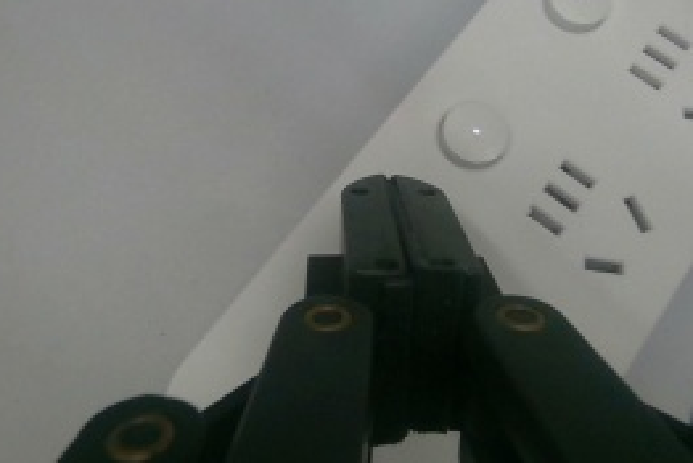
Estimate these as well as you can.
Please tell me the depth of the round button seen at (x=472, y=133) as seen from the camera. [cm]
12.7
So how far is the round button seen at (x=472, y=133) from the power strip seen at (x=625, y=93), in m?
0.038
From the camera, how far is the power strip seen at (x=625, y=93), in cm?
13.1
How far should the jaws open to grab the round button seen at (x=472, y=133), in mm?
15
